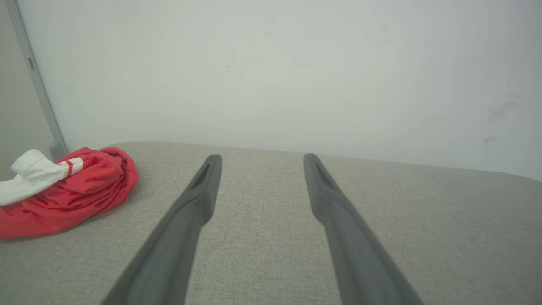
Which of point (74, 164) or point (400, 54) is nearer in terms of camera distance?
point (74, 164)

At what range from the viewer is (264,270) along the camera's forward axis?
0.223m

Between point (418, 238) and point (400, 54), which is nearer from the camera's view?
point (418, 238)

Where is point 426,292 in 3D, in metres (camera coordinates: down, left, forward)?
(0.157, -0.168, 0.209)

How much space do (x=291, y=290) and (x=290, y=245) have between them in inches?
2.03

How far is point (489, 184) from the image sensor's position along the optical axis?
1.366 feet

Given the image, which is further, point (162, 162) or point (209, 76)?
point (209, 76)

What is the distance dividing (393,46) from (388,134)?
26.2 centimetres

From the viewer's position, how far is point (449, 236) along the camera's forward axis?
0.276 m

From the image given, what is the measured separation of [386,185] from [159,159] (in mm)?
447

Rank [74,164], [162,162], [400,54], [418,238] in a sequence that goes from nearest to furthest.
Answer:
1. [74,164]
2. [418,238]
3. [162,162]
4. [400,54]

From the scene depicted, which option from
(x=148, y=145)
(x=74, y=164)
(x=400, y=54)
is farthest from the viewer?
(x=400, y=54)

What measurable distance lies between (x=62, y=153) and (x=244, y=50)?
30.31 inches

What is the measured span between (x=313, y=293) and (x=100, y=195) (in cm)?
28.6

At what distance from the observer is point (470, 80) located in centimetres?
57.2

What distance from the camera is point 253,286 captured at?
0.682 ft

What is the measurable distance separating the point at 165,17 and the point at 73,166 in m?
0.479

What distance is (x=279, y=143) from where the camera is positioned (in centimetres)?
68.7

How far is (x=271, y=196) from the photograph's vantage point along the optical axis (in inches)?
12.98

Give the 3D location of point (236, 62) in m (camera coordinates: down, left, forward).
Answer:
(-0.237, 0.092, 0.585)

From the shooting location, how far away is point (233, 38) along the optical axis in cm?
55.9

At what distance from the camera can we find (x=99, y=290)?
0.637 feet

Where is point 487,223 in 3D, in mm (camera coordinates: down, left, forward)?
(122, -342, 303)
